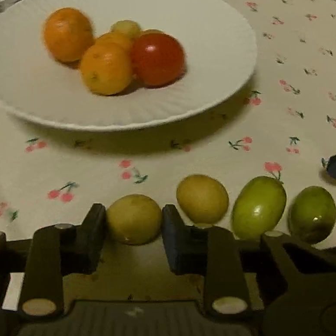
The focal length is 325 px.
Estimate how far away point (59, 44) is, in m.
0.23
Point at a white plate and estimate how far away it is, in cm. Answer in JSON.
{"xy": [207, 86], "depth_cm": 20.4}
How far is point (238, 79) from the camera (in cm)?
19.3
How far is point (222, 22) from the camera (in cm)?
25.3
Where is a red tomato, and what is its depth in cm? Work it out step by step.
Pixel: (158, 59)
Edges: (156, 30), (160, 87)
Apparent size = √((160 − 156)² + (87 − 30)²) = 57 px
Real size ≈ 3.9 cm
Depth = focal length × real size ÷ apparent size = 325 × 3.9 ÷ 57 = 22.2 cm
